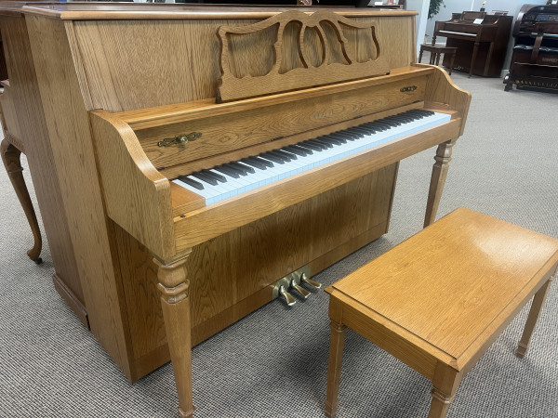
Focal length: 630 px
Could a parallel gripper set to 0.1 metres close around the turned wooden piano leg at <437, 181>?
Yes
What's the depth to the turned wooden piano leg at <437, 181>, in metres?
3.13 metres
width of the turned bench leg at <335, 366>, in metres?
0.05 metres
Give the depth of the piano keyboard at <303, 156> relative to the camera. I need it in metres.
2.38 metres
